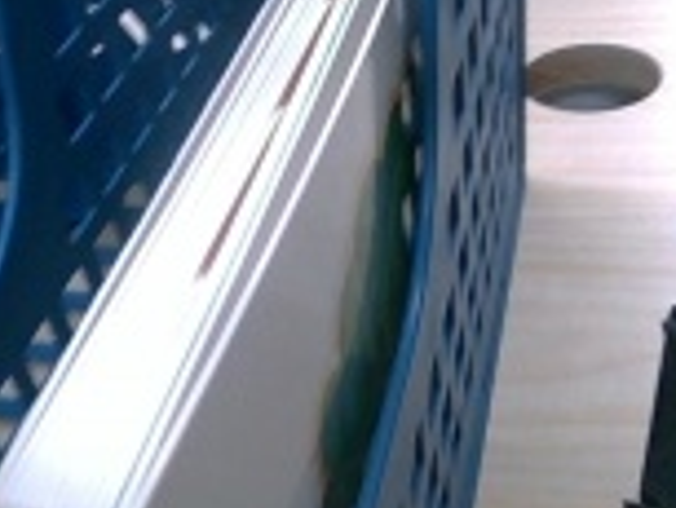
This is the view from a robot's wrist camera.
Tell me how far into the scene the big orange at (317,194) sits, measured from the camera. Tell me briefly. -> I can't see the big orange here.
Is a book in the frame? Return a boolean. -> True
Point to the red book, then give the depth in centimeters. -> This photo doesn't show any red book.
